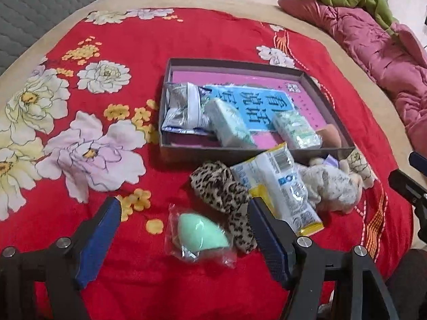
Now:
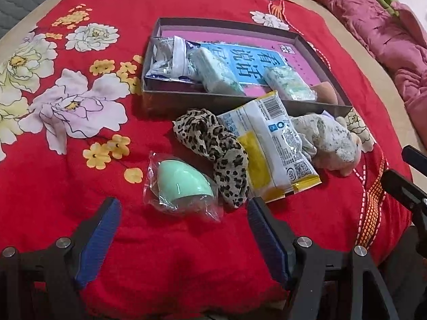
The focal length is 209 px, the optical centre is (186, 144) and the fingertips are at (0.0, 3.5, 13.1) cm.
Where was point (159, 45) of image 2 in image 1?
[172, 92]
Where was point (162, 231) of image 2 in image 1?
[181, 274]
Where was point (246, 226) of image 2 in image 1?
[257, 267]
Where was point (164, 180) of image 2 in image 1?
[186, 234]
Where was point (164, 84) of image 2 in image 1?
[180, 137]
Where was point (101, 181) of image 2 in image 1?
[124, 231]
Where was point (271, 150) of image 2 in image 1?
[280, 202]
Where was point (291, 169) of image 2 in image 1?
[298, 219]
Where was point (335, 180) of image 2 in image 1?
[337, 219]
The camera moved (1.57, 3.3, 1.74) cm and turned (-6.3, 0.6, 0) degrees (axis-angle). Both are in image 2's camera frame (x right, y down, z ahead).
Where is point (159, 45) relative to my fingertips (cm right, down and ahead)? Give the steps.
Match in image 1: (172, 92)
Lens distortion: too large to triangulate
Estimated depth ≈ 27.8 cm
Right of the camera ≈ -3.9 cm
Down from the camera ≈ -14.5 cm
Offset = (right, down, depth) − fingertips = (-3.9, -14.5, 27.8) − (0.0, 3.5, 13.1) = (-3.9, -18.0, 14.7) cm
Between the fingers? no
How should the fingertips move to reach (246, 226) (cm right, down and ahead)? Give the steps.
Match in image 1: (257, 267)
Lens distortion: too large to triangulate
Estimated depth ≈ 18.6 cm
Right of the camera ≈ 5.9 cm
Down from the camera ≈ 7.9 cm
Offset = (right, down, depth) − fingertips = (5.9, 7.9, 18.6) − (0.0, 3.5, 13.1) = (5.9, 4.4, 5.5) cm
Between the fingers? no
